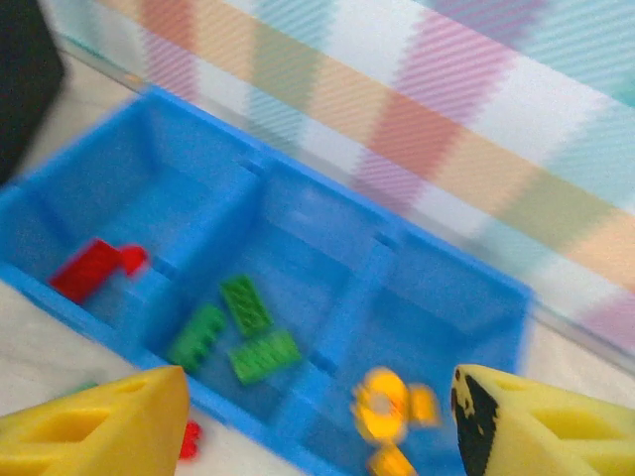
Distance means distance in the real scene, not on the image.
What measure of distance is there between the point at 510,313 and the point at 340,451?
213mm

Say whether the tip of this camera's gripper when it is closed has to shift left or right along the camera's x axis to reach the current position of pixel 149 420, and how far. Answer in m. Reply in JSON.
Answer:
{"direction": "left", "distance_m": 0.033}

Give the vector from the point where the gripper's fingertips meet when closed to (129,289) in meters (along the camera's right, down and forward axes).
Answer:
(-0.145, 0.004, 0.211)

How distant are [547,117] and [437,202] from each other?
0.534 feet

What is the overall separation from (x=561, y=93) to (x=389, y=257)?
0.210 metres

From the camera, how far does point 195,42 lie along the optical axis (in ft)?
1.646

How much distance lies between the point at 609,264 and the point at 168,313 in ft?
1.567

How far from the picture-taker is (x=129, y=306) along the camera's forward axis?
309 mm

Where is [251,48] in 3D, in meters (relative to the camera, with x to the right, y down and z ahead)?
(-0.074, -0.231, 0.468)

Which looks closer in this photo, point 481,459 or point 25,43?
point 481,459

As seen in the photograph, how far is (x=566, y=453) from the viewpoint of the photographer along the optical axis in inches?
2.20

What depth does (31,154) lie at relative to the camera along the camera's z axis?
0.478m

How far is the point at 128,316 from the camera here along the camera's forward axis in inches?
12.34

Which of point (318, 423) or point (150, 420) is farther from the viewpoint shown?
point (318, 423)

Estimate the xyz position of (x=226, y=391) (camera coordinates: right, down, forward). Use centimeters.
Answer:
(-8.5, 14.9, 38.1)

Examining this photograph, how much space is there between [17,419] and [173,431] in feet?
0.097

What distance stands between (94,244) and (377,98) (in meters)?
0.343

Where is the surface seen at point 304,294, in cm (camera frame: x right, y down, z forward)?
(-1.0, 6.3, 45.0)

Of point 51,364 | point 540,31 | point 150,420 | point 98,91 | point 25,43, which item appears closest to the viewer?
point 150,420

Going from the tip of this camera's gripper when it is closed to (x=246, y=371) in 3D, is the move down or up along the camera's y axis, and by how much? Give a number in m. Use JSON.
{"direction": "down", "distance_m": 0.092}

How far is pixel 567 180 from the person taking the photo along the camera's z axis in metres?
0.395

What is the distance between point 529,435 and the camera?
0.061 metres

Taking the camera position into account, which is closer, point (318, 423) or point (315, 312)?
point (318, 423)

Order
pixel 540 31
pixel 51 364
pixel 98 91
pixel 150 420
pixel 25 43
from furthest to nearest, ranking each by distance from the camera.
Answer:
1. pixel 98 91
2. pixel 25 43
3. pixel 51 364
4. pixel 540 31
5. pixel 150 420

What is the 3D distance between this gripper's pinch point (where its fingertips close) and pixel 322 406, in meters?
0.325

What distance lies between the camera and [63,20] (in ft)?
1.963

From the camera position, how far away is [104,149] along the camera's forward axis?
0.398 meters
